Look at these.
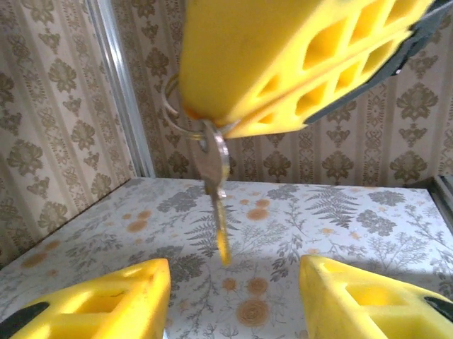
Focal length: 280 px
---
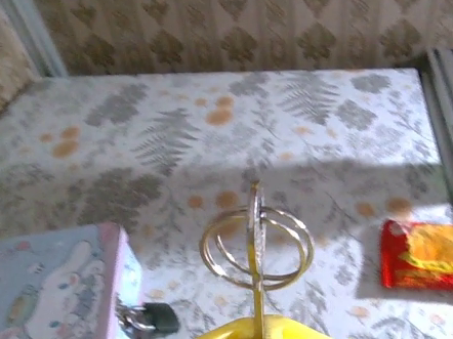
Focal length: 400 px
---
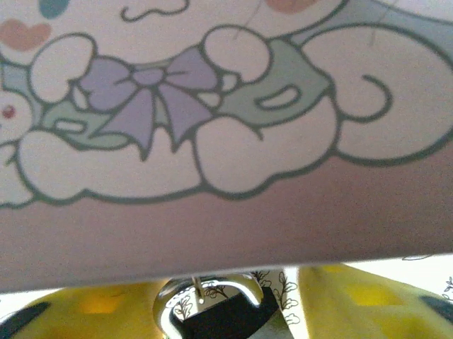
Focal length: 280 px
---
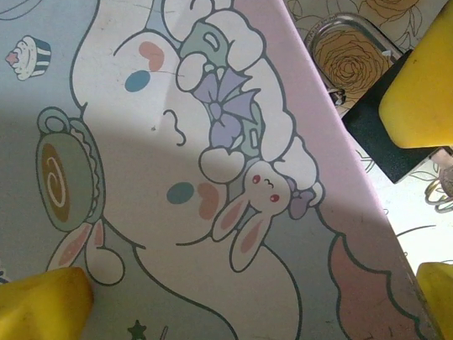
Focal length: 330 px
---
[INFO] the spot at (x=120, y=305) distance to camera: 90 mm.
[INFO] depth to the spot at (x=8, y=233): 103 mm.
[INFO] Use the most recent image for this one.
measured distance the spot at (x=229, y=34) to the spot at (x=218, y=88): 14 mm.
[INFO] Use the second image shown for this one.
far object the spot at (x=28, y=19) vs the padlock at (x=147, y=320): The spot at (x=28, y=19).
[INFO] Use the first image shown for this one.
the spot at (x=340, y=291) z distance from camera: 67 mm.
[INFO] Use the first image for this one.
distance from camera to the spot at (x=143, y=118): 772 mm.
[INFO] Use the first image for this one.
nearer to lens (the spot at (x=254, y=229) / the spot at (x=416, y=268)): The spot at (x=416, y=268).
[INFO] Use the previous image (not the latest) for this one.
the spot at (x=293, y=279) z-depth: 97 mm.
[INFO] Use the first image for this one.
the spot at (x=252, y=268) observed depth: 401 mm.
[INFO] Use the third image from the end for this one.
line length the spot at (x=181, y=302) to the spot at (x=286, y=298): 105 mm.
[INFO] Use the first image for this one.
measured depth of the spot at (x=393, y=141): 570 mm.
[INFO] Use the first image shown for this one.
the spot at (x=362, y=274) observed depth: 75 mm.
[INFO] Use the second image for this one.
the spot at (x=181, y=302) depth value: 398 mm.
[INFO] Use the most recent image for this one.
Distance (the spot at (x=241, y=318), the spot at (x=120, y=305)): 34 mm.
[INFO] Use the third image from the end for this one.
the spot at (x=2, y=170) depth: 610 mm.
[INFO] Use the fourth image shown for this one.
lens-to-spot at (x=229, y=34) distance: 84 mm.
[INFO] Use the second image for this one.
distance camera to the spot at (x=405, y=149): 508 mm.
